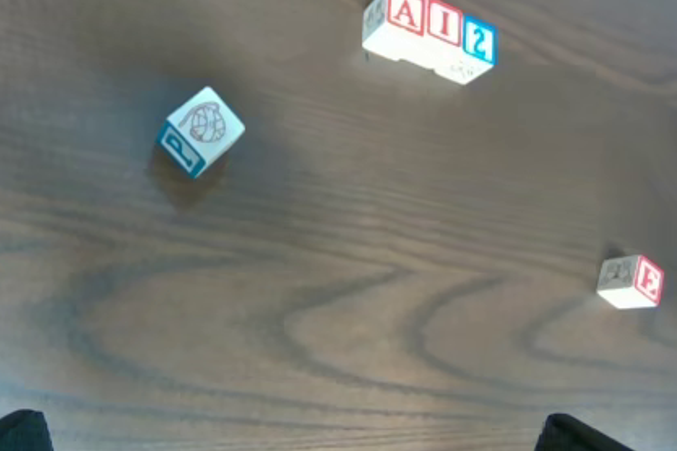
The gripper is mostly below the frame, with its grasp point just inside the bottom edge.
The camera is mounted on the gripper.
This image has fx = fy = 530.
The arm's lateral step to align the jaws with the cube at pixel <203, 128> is 4 cm to the left.
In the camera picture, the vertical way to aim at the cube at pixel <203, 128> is up.
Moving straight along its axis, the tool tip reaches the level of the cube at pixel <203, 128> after 20 cm.
